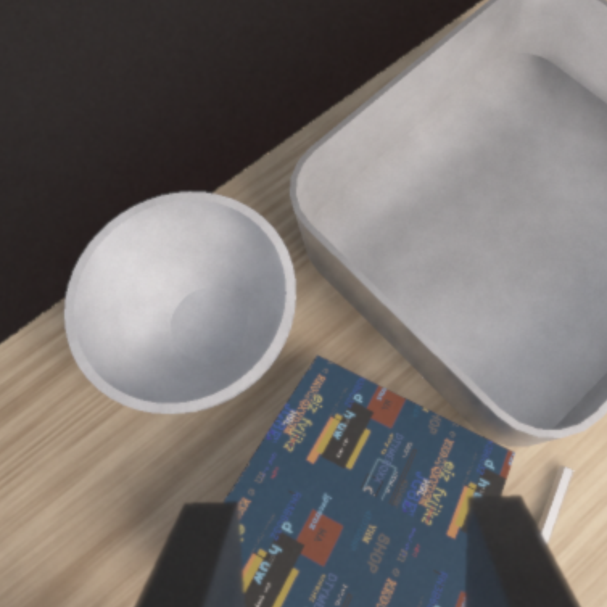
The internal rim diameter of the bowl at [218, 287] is 8.5 cm.
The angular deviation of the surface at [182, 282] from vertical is 45 deg.
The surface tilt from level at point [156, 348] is 47 deg.
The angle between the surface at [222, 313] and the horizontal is 0 deg.
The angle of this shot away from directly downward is 19 deg.
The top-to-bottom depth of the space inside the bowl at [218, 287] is 4.1 cm.
